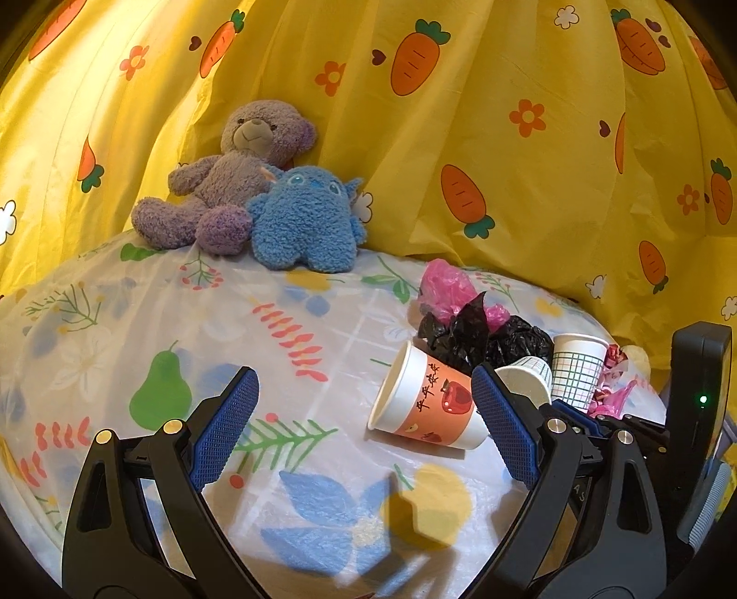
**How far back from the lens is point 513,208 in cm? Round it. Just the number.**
48

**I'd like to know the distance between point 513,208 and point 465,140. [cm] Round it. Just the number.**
16

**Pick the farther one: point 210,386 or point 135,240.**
point 135,240

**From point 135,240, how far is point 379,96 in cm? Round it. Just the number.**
49

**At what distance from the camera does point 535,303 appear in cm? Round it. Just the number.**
46

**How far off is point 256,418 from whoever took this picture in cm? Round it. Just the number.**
18

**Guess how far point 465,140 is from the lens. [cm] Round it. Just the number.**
45

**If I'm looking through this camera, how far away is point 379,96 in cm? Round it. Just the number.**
42

